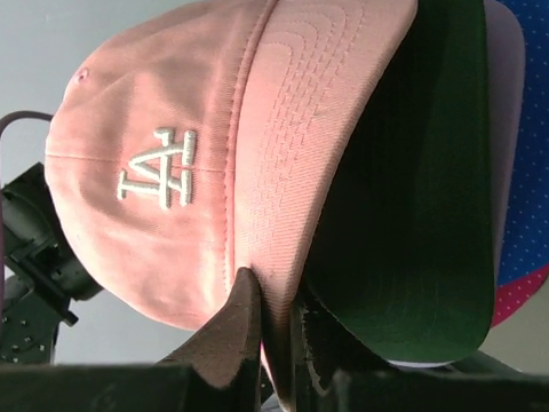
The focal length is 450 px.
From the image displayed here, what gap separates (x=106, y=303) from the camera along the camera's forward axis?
74.8cm

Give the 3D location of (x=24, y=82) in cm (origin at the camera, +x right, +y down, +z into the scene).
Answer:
(-36.5, -18.0, 67.1)

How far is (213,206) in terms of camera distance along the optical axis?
0.492 ft

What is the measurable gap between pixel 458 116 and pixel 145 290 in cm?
12.4

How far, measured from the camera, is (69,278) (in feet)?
1.24

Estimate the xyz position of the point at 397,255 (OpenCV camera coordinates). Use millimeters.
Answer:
(40, 16, 144)

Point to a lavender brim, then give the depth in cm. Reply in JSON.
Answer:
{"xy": [506, 97], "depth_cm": 13.3}

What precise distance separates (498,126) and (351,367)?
98 mm

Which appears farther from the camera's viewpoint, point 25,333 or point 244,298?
point 25,333

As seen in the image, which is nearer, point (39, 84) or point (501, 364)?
point (501, 364)

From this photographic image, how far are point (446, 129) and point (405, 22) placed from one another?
3.4 centimetres

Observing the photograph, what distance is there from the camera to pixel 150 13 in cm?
71.6

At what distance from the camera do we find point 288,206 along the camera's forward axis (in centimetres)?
11.7

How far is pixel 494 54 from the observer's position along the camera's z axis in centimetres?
13.6

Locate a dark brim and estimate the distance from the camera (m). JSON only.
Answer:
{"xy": [408, 166], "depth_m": 0.139}

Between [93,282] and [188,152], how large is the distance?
27.6cm

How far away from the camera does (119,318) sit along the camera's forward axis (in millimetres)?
757

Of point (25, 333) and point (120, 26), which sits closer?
point (25, 333)

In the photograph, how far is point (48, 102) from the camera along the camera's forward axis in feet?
2.24
